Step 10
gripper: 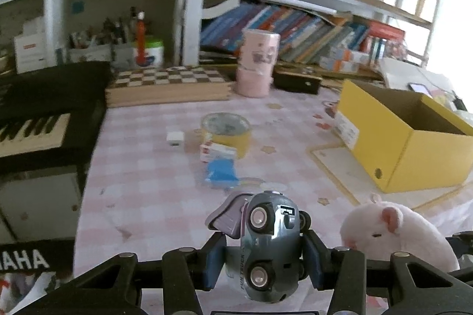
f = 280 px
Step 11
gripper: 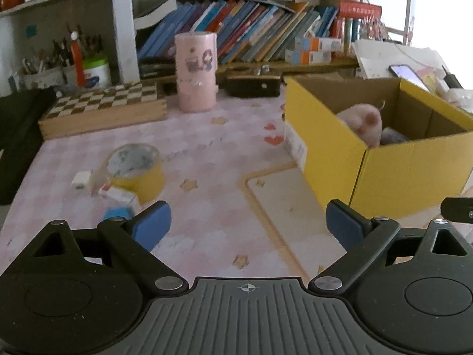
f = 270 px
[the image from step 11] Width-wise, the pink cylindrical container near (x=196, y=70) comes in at 8.4 cm.
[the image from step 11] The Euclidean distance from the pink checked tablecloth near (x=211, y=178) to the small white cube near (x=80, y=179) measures 19.0 cm.
